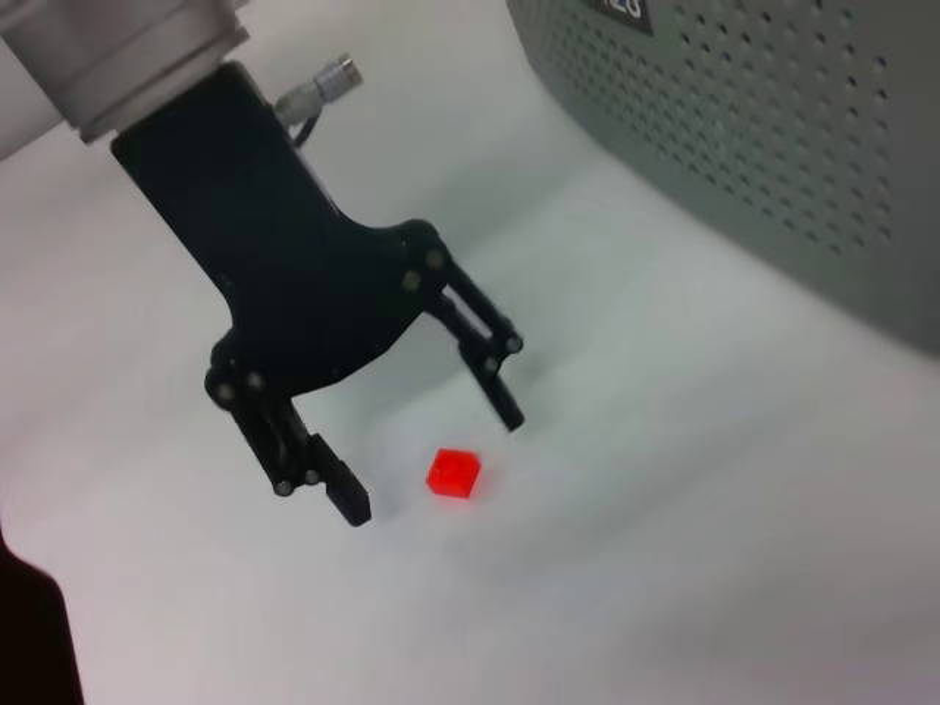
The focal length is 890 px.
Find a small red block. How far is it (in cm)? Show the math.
Pixel: (456, 469)
Endpoints: (446, 495), (461, 451)
Size in the image = sqrt((461 - 446)^2 + (495 - 451)^2) = 46 px
Actual size: about 1.8 cm
Depth = focal length * actual size / size in the image = 890 * 1.8 / 46 = 34.8 cm
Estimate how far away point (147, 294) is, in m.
0.512
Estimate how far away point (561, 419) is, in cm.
35.0
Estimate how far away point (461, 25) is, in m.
0.564
